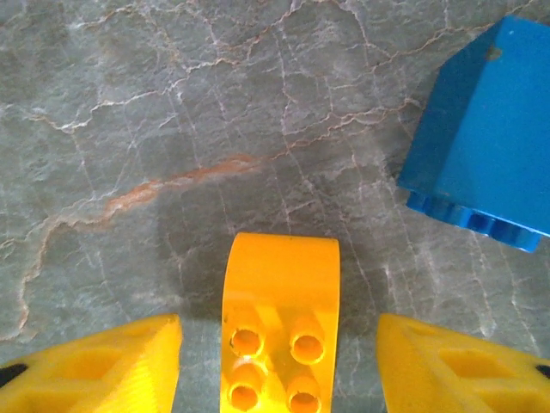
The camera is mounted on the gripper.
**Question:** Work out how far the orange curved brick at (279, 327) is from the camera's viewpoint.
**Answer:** The camera's distance to the orange curved brick at (279, 327) comes out to 8.9 centimeters.

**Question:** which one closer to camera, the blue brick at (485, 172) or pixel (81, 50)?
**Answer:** Weighing the blue brick at (485, 172) against pixel (81, 50) for camera distance, the nearer is the blue brick at (485, 172).

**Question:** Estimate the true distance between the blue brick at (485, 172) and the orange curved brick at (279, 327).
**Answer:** The Euclidean distance from the blue brick at (485, 172) to the orange curved brick at (279, 327) measures 6.1 centimeters.

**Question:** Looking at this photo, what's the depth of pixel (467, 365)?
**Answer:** From where the picture was taken, pixel (467, 365) is about 7.1 centimeters away.

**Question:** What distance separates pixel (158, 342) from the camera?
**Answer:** The camera's distance to pixel (158, 342) comes out to 7.7 centimeters.

